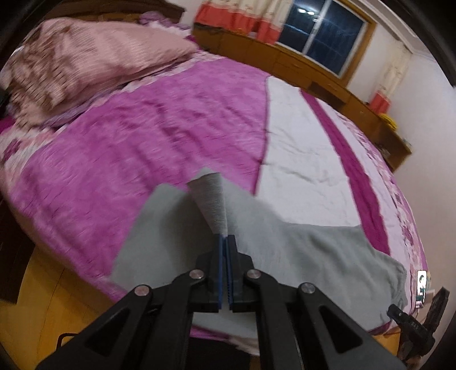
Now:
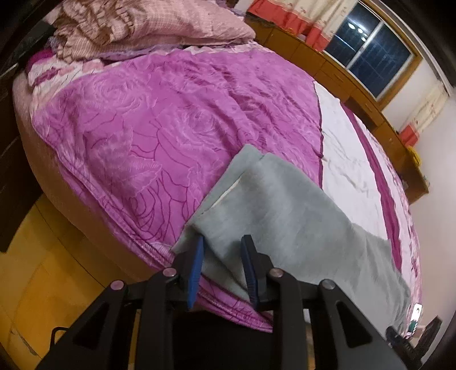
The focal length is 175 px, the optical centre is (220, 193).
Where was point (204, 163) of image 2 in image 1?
[130, 209]
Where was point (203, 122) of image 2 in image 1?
[129, 171]
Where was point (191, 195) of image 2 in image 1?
[117, 240]
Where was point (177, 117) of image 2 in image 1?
[108, 173]
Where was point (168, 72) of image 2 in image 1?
[102, 125]
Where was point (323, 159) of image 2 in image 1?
[263, 164]
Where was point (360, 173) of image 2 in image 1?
[318, 162]
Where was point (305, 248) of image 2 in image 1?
hidden
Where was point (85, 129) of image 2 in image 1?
[46, 204]
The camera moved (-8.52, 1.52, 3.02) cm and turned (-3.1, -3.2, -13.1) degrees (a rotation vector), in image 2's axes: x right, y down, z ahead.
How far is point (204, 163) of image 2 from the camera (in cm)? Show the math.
Match in image 1: (130, 209)
Lens distortion: too large to triangulate
Estimated depth ≈ 16.7 cm
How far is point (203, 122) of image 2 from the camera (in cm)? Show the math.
Match in image 1: (129, 171)
Lens distortion: too large to triangulate
Estimated depth ≈ 20.1 cm
